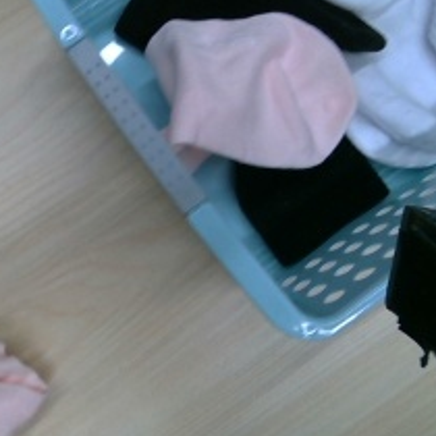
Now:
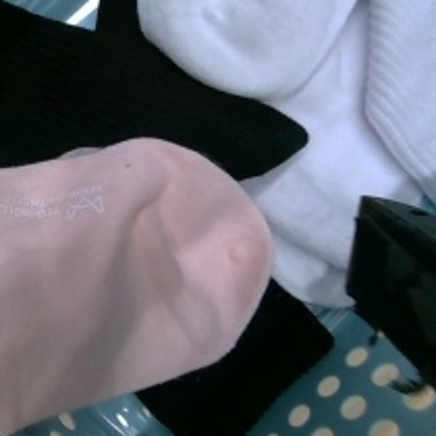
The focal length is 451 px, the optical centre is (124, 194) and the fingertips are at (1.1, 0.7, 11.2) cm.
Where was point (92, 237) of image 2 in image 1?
[243, 58]
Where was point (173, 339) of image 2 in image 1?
[285, 140]
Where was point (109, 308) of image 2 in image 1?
[249, 102]
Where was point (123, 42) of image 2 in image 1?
out of view
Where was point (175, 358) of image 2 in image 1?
[286, 152]
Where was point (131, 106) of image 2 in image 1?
[268, 0]
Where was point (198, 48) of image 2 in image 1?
out of view
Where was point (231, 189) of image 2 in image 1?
[333, 54]
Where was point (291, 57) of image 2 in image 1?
out of view
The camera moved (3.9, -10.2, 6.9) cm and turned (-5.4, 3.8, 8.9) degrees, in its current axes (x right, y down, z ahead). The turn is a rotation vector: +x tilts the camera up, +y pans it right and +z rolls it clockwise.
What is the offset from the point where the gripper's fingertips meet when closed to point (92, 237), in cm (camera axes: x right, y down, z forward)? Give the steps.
Same point in image 1: (243, 58)
Lens distortion: small
Corrected for the turn = (243, 58) rotated by (5.4, -3.8, -8.9) degrees = (189, -3)
Parallax in y = -3 − 237 = -240 px
Pixels from centre = -3 − 194 = -197 px
Depth = (focal length × move down − pixels from centre × move ahead) / parallax = (451 × (-10.2) − (-197) × 6.9) / (-240) = (-4600.2 − (-1359.3)) / (-240) = -3240.9 / (-240) = 13.5 cm
Right of the camera = (x − centre x) × depth / focal length = (92 − 124) × 13.5 / 451 = -1.0 cm
Down from the camera = (y − centre y) × depth / focal length = (237 − 194) × 13.5 / 451 = 1.3 cm
Offset = (right, down, depth) − fingertips = (-1.0, 1.3, 13.5) − (1.1, 0.7, 11.2) = (-2.1, 0.6, 2.3) cm
Would the fingertips close on that exact spot? no
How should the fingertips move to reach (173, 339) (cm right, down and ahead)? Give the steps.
Same point in image 1: (285, 140)
Lens distortion: small
Corrected for the turn = (285, 140) rotated by (5.4, -3.8, -8.9) degrees = (241, 76)
Parallax in y = 76 − 339 = -263 px
Pixels from centre = 76 − 194 = -118 px
Depth = (focal length × move down − pixels from centre × move ahead) / parallax = (451 × (-10.2) − (-118) × 6.9) / (-263) = (-4600.2 − (-814.2)) / (-263) = -3786 / (-263) = 14.4 cm
Right of the camera = (x − centre x) × depth / focal length = (173 − 124) × 14.4 / 451 = 1.6 cm
Down from the camera = (y − centre y) × depth / focal length = (339 − 194) × 14.4 / 451 = 4.6 cm
Offset = (right, down, depth) − fingertips = (1.6, 4.6, 14.4) − (1.1, 0.7, 11.2) = (0.5, 3.9, 3.2) cm
Would the fingertips close on that exact spot? no
